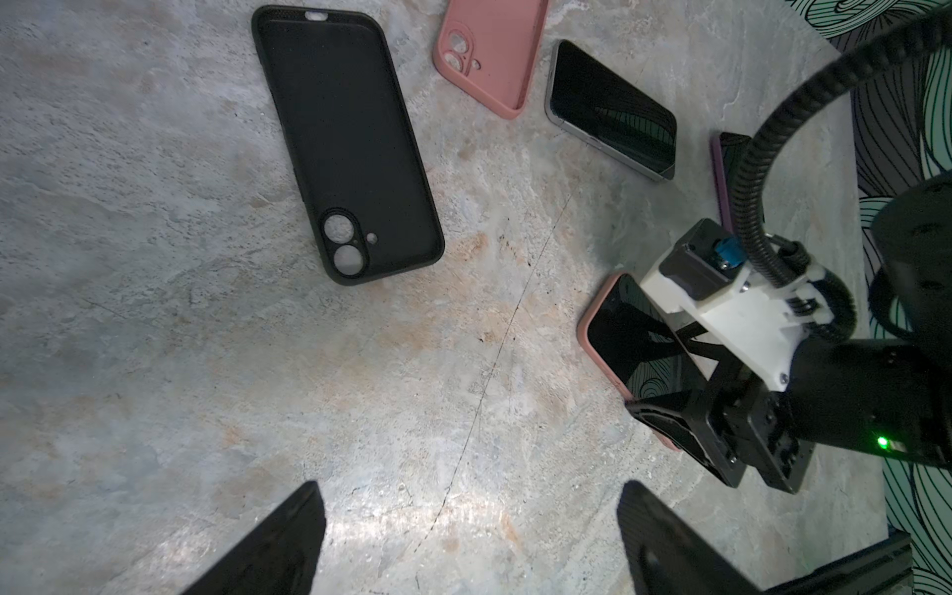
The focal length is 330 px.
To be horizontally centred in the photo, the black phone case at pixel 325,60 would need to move right.
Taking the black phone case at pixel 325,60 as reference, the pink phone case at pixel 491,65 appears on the right side in the photo.
